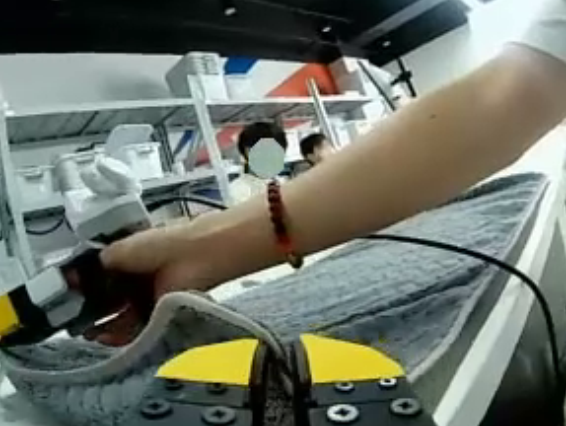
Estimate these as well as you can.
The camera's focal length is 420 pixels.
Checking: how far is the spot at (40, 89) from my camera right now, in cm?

271.7 centimetres

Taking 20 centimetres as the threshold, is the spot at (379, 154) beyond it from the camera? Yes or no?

yes

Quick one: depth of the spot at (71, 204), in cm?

33.2 centimetres

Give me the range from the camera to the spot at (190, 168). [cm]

328.5 centimetres

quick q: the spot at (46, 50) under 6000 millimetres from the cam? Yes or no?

yes

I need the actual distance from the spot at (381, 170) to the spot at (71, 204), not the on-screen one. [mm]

257 millimetres

